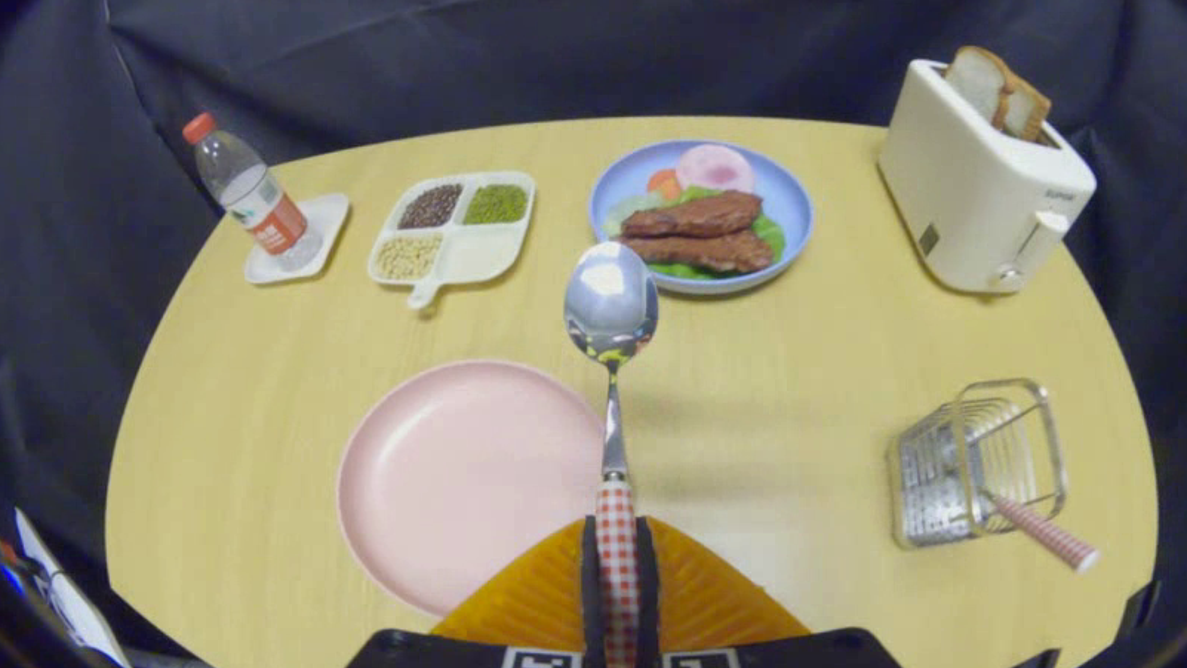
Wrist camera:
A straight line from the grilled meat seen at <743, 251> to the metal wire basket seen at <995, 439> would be 270 mm long.
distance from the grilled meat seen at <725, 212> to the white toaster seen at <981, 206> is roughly 220 mm
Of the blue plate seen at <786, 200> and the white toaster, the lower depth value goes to the white toaster.
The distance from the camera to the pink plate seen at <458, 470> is 301 mm.
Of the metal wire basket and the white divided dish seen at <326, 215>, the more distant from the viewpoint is the white divided dish.
